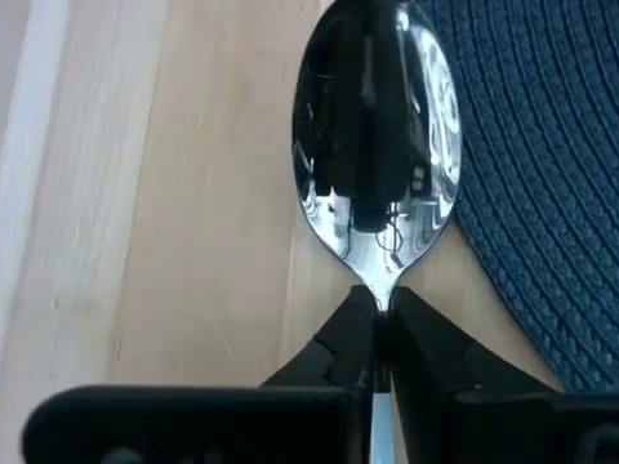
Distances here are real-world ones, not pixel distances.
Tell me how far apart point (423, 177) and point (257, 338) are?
0.06 m

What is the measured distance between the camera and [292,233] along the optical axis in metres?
0.11

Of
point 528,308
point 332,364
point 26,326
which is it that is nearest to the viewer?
point 332,364

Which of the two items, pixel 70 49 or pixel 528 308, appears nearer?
pixel 528 308

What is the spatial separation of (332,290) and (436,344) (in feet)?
0.12

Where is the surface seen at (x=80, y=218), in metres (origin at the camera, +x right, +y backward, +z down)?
(-0.062, -0.117, -0.004)

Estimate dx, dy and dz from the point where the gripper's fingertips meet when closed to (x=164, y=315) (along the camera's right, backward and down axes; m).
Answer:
(-0.056, -0.001, 0.001)

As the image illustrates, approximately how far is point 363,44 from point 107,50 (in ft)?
0.24

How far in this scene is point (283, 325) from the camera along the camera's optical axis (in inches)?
4.07

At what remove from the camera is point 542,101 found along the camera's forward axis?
102mm

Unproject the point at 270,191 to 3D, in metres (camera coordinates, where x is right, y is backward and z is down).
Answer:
(-0.010, -0.109, -0.010)

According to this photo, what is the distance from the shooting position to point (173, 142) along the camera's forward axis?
115mm

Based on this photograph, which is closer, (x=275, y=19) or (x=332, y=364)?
(x=332, y=364)

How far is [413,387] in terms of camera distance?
0.07 m

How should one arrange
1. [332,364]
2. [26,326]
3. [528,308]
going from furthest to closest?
[26,326]
[528,308]
[332,364]

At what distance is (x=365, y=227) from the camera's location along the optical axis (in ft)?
0.34

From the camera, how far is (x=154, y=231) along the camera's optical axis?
0.11 metres

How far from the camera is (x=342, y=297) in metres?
0.10

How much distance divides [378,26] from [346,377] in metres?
0.08

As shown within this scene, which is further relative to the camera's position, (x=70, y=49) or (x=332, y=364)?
(x=70, y=49)

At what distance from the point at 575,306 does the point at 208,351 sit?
0.295 ft

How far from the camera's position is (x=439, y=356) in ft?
0.22

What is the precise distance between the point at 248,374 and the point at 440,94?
3.35 inches

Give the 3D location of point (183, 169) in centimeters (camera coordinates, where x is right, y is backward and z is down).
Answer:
(-3.3, -11.3, -1.7)

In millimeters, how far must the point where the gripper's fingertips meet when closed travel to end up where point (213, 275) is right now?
44

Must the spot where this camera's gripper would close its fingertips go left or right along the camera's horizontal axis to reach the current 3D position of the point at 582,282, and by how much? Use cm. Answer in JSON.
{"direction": "right", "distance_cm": 4.6}
